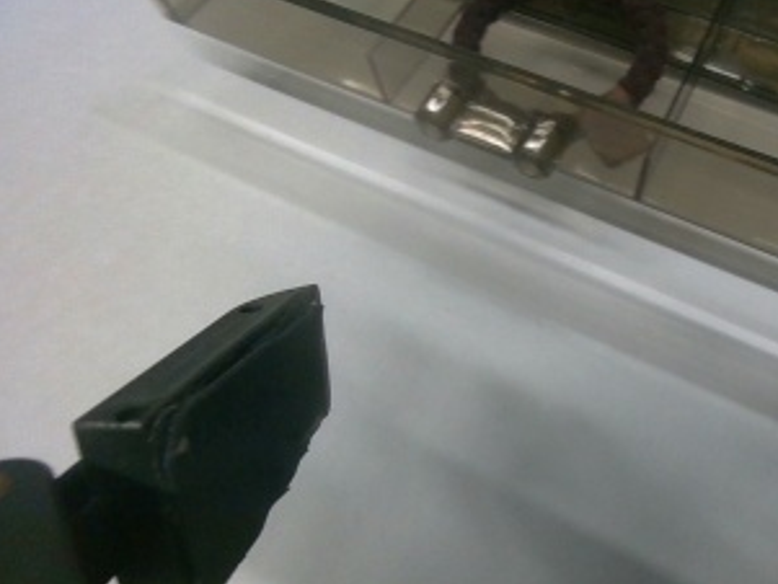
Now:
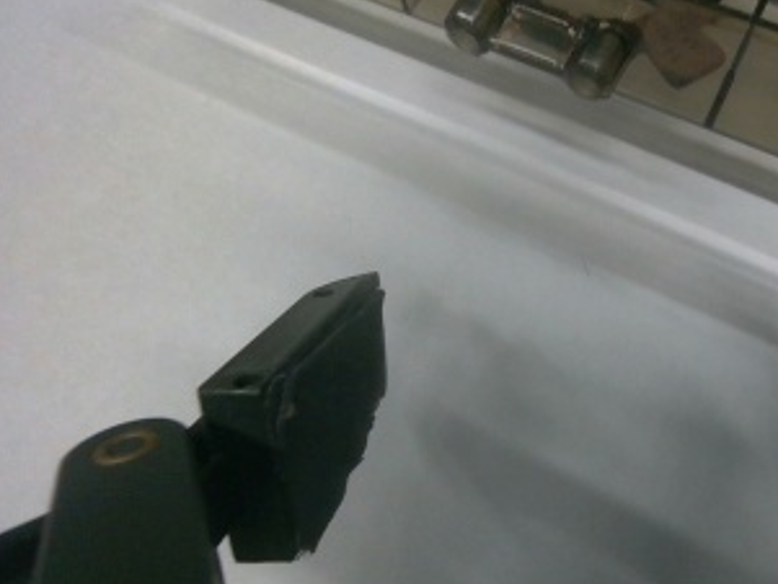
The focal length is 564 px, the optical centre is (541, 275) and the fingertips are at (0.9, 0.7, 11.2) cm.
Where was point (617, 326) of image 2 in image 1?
[566, 371]
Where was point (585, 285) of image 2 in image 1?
[538, 335]
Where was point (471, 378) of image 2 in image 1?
[445, 415]
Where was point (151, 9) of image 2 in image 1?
[170, 95]
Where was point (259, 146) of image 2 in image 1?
[257, 213]
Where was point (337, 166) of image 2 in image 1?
[324, 230]
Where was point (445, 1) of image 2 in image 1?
[417, 96]
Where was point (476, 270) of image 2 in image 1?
[443, 320]
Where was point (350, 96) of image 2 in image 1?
[338, 171]
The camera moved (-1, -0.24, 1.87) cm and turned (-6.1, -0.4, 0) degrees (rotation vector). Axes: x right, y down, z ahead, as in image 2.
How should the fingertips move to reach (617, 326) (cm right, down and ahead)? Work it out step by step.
In image 1: (566, 371)
Lens distortion: small
Without the rotation = (566, 371) rotated by (6.1, 0.4, 0) degrees = (570, 310)
Disparity in x = 570 - 617 = -47 px
Pixels from centre = 570 - 541 = 29 px
Depth = (focal length * move right - pixels from centre * move ahead) / disparity = (564 * (-1) - 29 * 1.87) / (-47) = (-564 - 54.23) / (-47) = -618.23 / (-47) = 13.2 cm
Right of the camera = (x - centre x) * depth / focal length = (617 - 541) * 13.2 / 564 = 1.8 cm
Down from the camera = (y - centre y) * depth / focal length = (326 - 275) * 13.2 / 564 = 1.2 cm
Offset = (right, down, depth) - fingertips = (1.8, 1.2, 13.2) - (0.9, 0.7, 11.2) = (0.9, 0.5, 2.0) cm
Would the fingertips close on that exact spot? no
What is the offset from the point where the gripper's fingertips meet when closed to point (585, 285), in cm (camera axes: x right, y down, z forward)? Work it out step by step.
In image 1: (538, 335)
Lens distortion: small
Without the rotation = (538, 335) rotated by (6.1, 0.4, 0) degrees = (542, 275)
Disparity in x = 542 - 585 = -43 px
Pixels from centre = 542 - 541 = 1 px
Depth = (focal length * move right - pixels from centre * move ahead) / disparity = (564 * (-1) - 1 * 1.87) / (-43) = (-564 - 1.87) / (-43) = -565.87 / (-43) = 13.2 cm
Right of the camera = (x - centre x) * depth / focal length = (585 - 541) * 13.2 / 564 = 1.0 cm
Down from the camera = (y - centre y) * depth / focal length = (285 - 275) * 13.2 / 564 = 0.2 cm
Offset = (right, down, depth) - fingertips = (1.0, 0.2, 13.2) - (0.9, 0.7, 11.2) = (0.1, -0.5, 2.0) cm
Would the fingertips close on that exact spot? no
